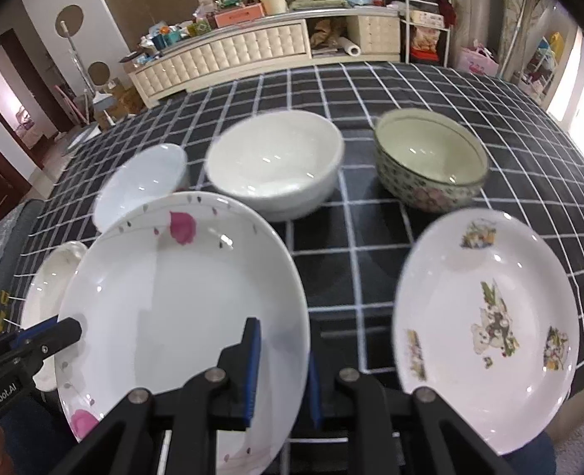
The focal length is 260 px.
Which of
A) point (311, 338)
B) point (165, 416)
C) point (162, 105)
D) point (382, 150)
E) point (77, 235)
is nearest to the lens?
point (165, 416)

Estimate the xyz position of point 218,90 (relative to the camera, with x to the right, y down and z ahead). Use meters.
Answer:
(-0.131, -0.276, 0.403)

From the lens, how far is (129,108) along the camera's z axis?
1.386 metres

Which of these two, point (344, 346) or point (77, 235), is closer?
point (344, 346)

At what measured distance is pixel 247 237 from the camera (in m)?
0.139

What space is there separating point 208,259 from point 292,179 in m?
0.116

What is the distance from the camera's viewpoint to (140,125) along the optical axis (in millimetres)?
399

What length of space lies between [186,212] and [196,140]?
0.208 meters

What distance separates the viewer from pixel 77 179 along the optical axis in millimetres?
357

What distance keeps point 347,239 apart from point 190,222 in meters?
0.117

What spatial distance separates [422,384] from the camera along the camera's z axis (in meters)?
0.117

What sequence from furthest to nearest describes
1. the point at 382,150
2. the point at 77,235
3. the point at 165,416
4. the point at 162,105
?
the point at 162,105
the point at 77,235
the point at 382,150
the point at 165,416

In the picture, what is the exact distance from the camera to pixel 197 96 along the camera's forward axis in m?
0.407

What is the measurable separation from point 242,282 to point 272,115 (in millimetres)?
155

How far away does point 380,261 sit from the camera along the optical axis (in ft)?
0.598

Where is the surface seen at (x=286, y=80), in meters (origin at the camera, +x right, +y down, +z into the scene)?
(-0.006, -0.270, 0.377)

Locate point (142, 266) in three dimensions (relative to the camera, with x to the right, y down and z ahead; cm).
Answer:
(-10.5, 1.9, 15.7)

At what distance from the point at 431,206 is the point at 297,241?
107 mm

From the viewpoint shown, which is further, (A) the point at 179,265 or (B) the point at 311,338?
(A) the point at 179,265

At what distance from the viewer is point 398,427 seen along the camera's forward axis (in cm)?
5.9

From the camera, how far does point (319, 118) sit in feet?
0.652

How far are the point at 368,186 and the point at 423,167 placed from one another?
0.060 m
